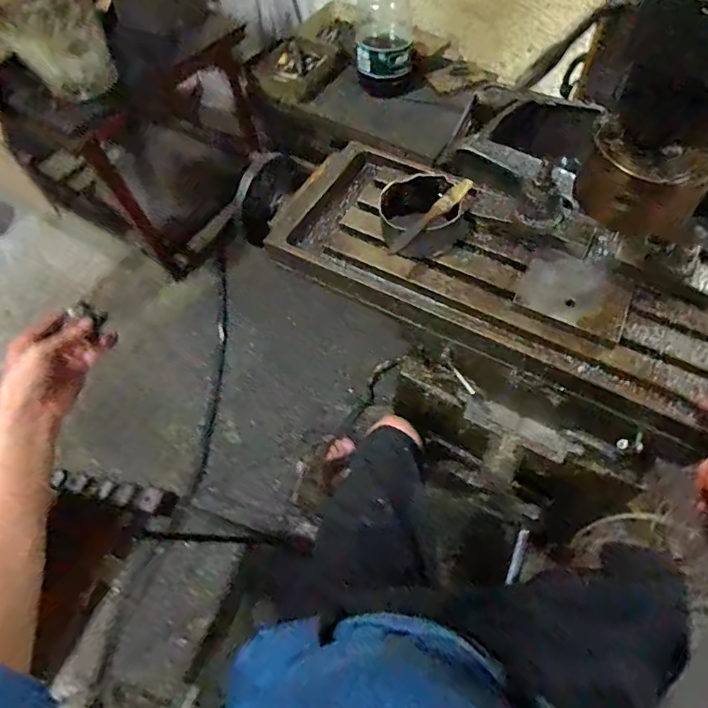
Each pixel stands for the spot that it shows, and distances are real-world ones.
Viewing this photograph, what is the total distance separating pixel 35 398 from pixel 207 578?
3.321 feet

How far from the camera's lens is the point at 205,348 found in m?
1.74

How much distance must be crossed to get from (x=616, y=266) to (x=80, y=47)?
122.5 cm

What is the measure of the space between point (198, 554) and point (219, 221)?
1102 millimetres

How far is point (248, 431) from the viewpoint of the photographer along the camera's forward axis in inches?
57.31

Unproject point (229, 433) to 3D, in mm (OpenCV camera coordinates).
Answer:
(-351, 218, 1454)

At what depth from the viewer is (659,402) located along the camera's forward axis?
19.61 inches

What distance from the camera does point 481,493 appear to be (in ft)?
2.31

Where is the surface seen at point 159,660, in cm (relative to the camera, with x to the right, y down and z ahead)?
(-44.8, 71.5, 126.9)

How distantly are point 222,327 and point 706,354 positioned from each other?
57.05 inches

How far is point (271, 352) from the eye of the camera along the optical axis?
1527 millimetres

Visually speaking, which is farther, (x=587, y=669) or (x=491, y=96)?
(x=491, y=96)

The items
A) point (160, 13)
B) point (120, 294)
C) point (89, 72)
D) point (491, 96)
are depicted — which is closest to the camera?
point (491, 96)

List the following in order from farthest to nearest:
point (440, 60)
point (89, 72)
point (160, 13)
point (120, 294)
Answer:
point (120, 294)
point (440, 60)
point (160, 13)
point (89, 72)

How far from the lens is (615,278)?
21.60 inches

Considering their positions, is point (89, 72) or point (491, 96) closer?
point (491, 96)

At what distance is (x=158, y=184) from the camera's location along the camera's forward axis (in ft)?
5.84

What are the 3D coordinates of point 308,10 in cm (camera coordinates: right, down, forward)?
(-18.5, -141.1, 180.5)

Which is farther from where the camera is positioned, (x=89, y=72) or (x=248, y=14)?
(x=248, y=14)

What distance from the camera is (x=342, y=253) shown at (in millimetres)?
638

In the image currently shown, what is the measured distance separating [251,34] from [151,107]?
0.67 metres

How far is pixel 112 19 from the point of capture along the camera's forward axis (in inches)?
47.44

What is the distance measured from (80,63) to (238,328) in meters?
0.82
